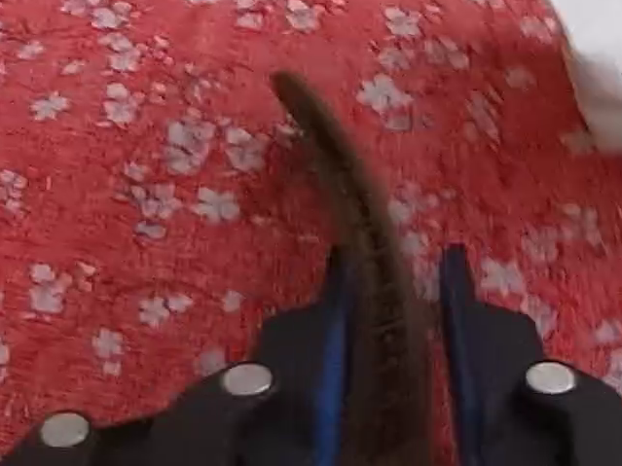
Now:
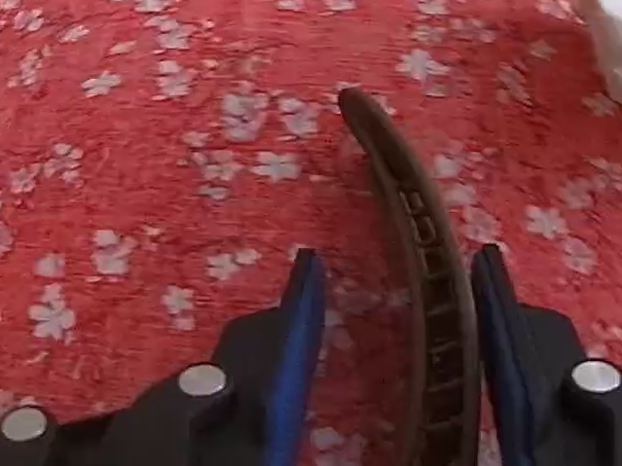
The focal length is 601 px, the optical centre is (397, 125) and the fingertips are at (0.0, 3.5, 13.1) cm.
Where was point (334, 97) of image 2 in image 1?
[284, 127]
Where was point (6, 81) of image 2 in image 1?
out of view
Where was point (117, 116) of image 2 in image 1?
[62, 143]
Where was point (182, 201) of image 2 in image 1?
[119, 239]
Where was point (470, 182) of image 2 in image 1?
[424, 230]
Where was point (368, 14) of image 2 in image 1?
[331, 33]
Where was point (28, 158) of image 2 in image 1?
out of view
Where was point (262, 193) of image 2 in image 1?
[199, 234]
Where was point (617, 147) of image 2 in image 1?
[592, 191]
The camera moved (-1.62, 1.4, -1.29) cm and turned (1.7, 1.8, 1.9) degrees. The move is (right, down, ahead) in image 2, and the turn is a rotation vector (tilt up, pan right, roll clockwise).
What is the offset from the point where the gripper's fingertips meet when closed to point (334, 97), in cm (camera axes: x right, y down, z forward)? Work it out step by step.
Same point in image 1: (284, 127)
Lens distortion: small
Corrected for the turn = (284, 127) rotated by (-1.7, -1.8, -1.9) degrees = (265, 149)
Shift in x = 265 - 334 = -69 px
Pixels from centre = 265 - 397 = -132 px
Depth = (focal length * move right - pixels from centre * move ahead) / shift = (601 * (-1.62) - (-132) * (-1.29)) / (-69) = (-973.62 - 170.28) / (-69) = -1143.9 / (-69) = 16.6 cm
Right of the camera = (x - centre x) * depth / focal length = (334 - 397) * 16.6 / 601 = -1.7 cm
Down from the camera = (y - centre y) * depth / focal length = (97 - 125) * 16.6 / 601 = -0.8 cm
From the fingertips = (right, down, depth) - fingertips = (-1.7, -0.8, 16.6) - (0.0, 3.5, 13.1) = (-1.7, -4.3, 3.5) cm
Between the fingers? no
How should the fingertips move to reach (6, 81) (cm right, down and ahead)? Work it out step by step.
Same point in image 1: out of view, so can't triangulate
Estimated depth ~ 15.2 cm
Right of the camera ~ -11.8 cm
Down from the camera ~ -1.3 cm
From the fingertips = (right, down, depth) - fingertips = (-11.8, -1.3, 15.2) - (0.0, 3.5, 13.1) = (-11.8, -4.8, 2.1) cm
Between the fingers? no
